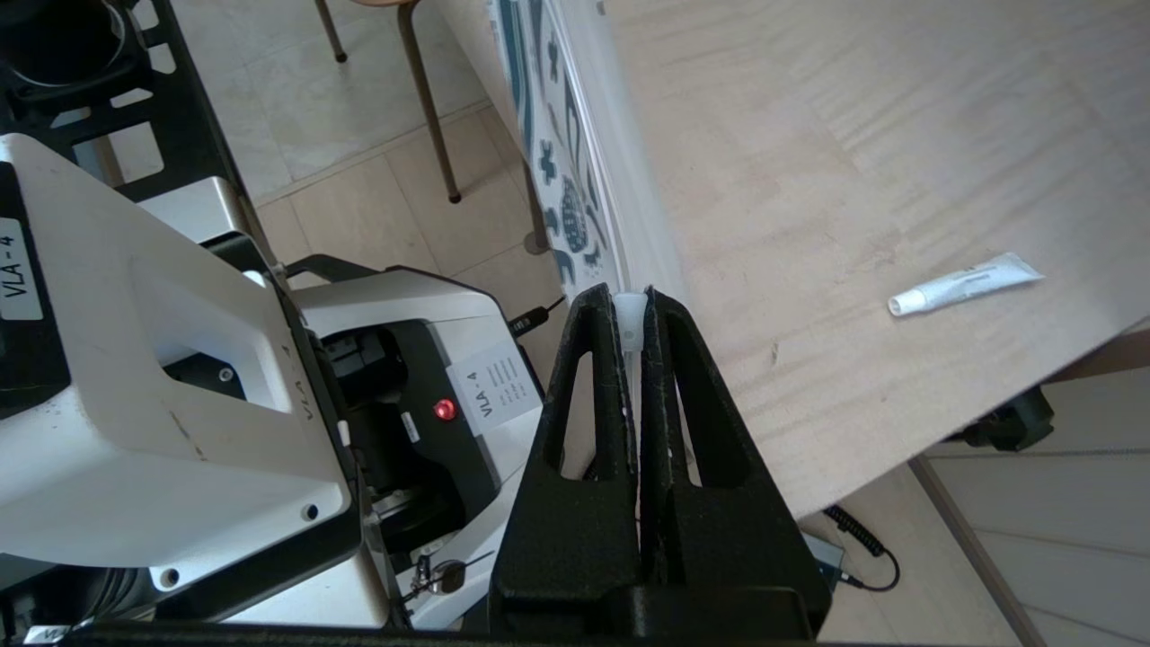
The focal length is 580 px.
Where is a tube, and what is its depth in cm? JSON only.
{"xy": [965, 283], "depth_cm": 25.9}
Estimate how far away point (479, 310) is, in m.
0.803
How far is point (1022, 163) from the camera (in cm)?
28.2
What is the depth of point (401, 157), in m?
1.166
